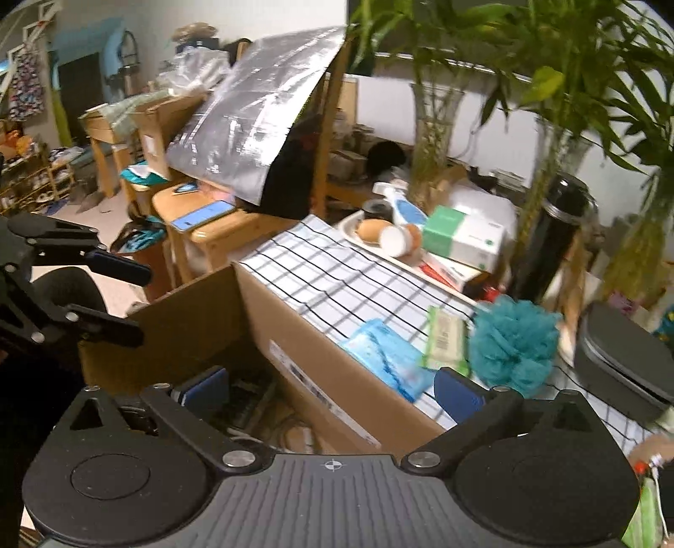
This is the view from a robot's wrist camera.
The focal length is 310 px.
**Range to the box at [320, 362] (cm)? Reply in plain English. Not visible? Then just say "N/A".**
22.1 cm, roughly.

